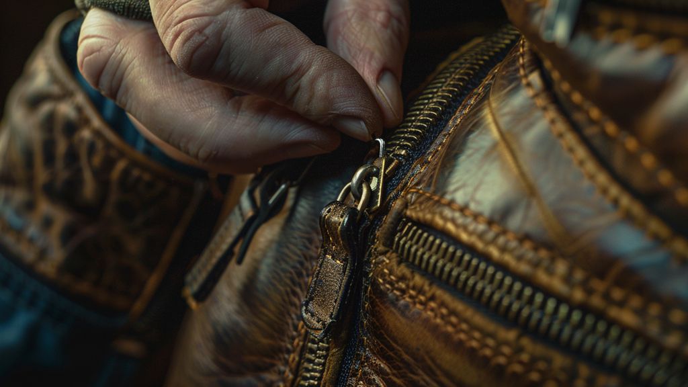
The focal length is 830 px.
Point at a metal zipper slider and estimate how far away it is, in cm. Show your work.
Location: (341, 245)
Opposite edges: (311, 332), (378, 139)
Span in the image = √((378 − 311)² + (332 − 139)²) = 204 px
Real span ≈ 5.0 cm
Depth = focal length × real span ÷ span in the image = 830 × 5.0 ÷ 204 = 20.3 cm
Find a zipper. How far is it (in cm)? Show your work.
Location: (366, 208)
Opposite edges: (297, 384), (509, 26)
Span in the image = √((509 − 297)² + (384 − 26)²) = 416 px
Real span ≈ 10.4 cm
Depth = focal length × real span ÷ span in the image = 830 × 10.4 ÷ 416 = 20.8 cm
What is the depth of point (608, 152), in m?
0.162
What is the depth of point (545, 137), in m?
0.171
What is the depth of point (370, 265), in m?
0.199
